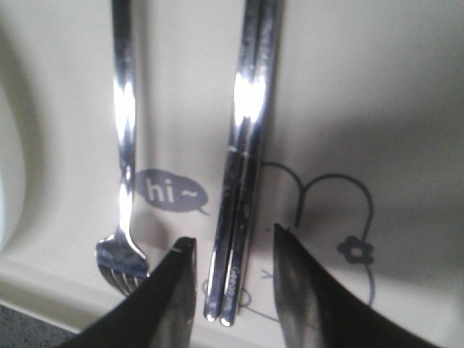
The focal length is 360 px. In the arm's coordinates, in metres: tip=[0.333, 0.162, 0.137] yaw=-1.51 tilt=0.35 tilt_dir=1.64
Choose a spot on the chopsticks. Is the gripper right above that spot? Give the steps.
Chopsticks: pixel (243, 159)
Spot straight below the gripper: (255, 233)
Error right in the picture ≈ -0.003 m
Error up in the picture ≈ 0.029 m
Picture right, in the arm's axes = (cos(yaw), sin(yaw)) = (cos(-1.51), sin(-1.51)) = (0.061, -0.998)
Picture up, in the arm's axes = (-sin(yaw), cos(yaw)) = (0.998, 0.061)
Move = error right × picture right + error up × picture up = -0.003 × (0.061, -0.998) + 0.029 × (0.998, 0.061) = (0.029, 0.005) m
Target = tip + move = (0.333, 0.162) + (0.029, 0.005) = (0.362, 0.167) m
Length of the move = √(0.029² + 0.005²) = 0.029 m
Lined up (within 0.02 m)? 0.029 ≥ 0.02, so no
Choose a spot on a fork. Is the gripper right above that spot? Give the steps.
Fork: pixel (123, 145)
Spot straight below the gripper: (255, 233)
Error right in the picture ≈ -0.050 m
Error up in the picture ≈ 0.032 m
Picture right, in the arm's axes = (cos(yaw), sin(yaw)) = (cos(-1.51), sin(-1.51)) = (0.061, -0.998)
Picture up, in the arm's axes = (-sin(yaw), cos(yaw)) = (0.998, 0.061)
Move = error right × picture right + error up × picture up = -0.050 × (0.061, -0.998) + 0.032 × (0.998, 0.061) = (0.029, 0.052) m
Target = tip + move = (0.333, 0.162) + (0.029, 0.052) = (0.362, 0.214) m
Length of the move = √(0.029² + 0.052²) = 0.060 m
Lined up (within 0.02 m)? 0.060 ≥ 0.02, so no
